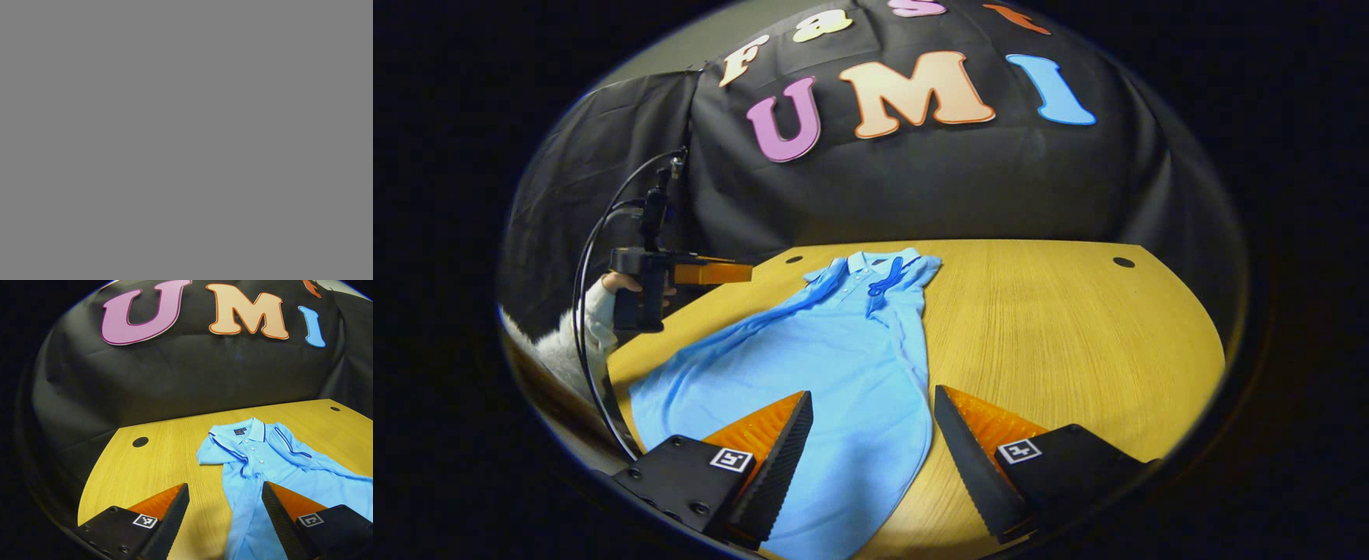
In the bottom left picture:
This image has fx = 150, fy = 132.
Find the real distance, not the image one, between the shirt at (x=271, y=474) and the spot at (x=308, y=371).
About 56.8 centimeters

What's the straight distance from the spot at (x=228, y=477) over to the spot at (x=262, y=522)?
About 12.0 centimeters

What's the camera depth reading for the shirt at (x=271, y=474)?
About 22.0 centimeters

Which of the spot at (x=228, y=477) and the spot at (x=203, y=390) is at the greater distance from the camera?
The spot at (x=203, y=390)

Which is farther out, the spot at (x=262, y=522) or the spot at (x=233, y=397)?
The spot at (x=233, y=397)

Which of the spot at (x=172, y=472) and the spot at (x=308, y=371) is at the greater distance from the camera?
The spot at (x=308, y=371)

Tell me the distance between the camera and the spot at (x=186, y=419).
About 52.1 centimeters

